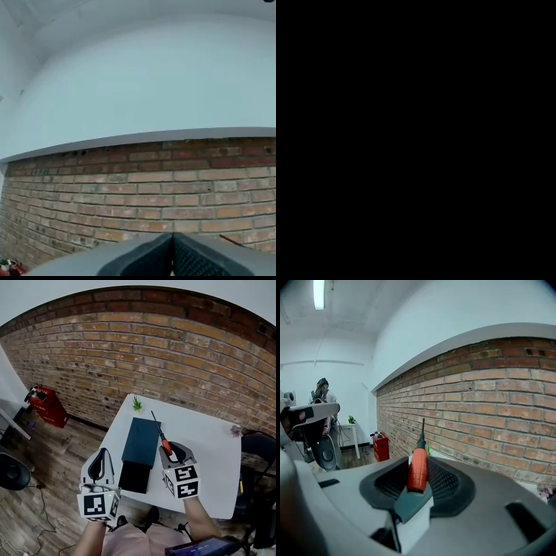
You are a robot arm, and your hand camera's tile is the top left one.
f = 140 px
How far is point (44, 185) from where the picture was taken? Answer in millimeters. Somewhere near 887 mm.
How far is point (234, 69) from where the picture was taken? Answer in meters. About 0.642 m from the camera.
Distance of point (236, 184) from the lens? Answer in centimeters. I'd say 47.3 cm.
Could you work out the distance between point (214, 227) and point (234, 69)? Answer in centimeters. Approximately 85.2 cm.
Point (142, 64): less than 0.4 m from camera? No.
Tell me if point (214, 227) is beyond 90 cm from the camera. No.
